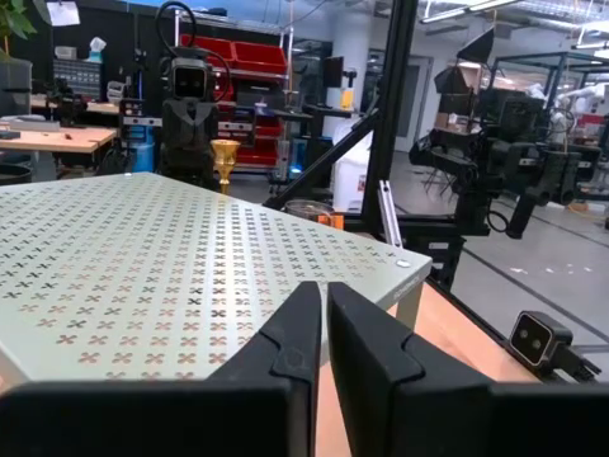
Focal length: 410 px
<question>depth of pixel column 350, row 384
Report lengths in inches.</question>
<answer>Around 3 inches</answer>
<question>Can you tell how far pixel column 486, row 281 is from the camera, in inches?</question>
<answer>Around 116 inches</answer>
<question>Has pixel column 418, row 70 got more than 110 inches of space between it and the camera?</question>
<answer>Yes</answer>
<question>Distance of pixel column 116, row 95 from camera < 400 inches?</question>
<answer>Yes</answer>
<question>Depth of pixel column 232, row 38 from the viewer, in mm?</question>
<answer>Around 4560 millimetres</answer>
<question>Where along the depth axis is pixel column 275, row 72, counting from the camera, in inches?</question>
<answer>Around 178 inches</answer>
